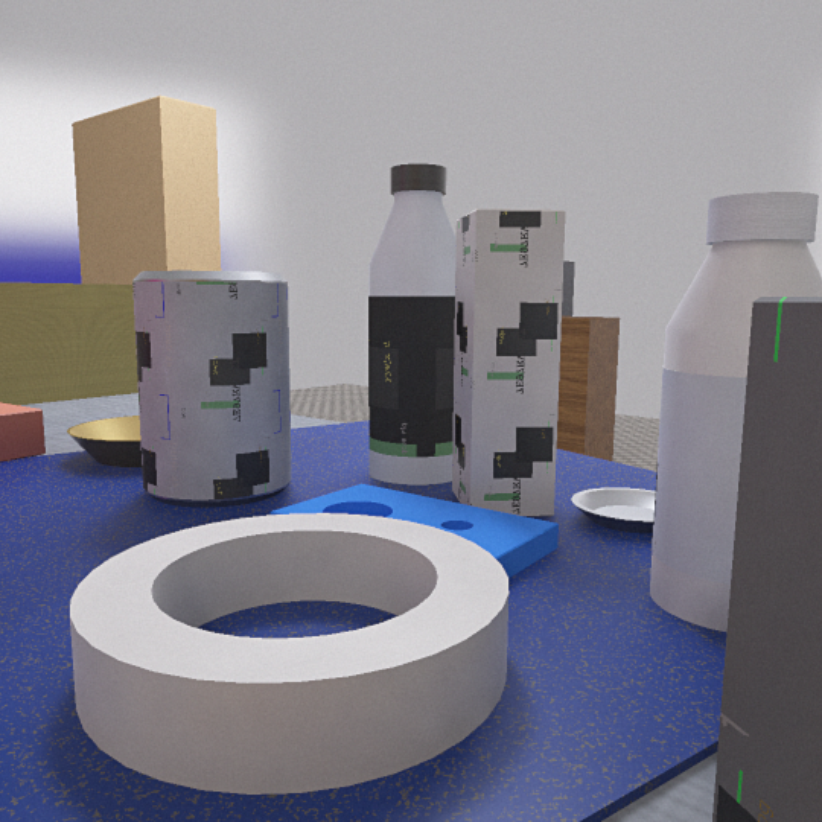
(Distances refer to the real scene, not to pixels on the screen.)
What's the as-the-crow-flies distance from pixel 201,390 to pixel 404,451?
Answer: Roughly 4.4 inches
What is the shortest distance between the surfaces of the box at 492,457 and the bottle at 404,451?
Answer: Roughly 0.7 inches
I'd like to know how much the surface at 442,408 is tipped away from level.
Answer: Roughly 90 degrees
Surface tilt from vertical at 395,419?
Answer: Roughly 0 degrees
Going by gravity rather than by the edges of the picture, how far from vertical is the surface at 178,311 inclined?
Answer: Roughly 0 degrees
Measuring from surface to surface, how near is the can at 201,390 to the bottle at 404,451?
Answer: Roughly 1.8 inches
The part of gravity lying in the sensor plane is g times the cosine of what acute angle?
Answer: Roughly 9 degrees
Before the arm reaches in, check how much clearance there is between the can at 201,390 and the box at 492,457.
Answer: Roughly 3.3 inches
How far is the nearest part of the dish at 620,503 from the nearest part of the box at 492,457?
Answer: Roughly 0.3 inches
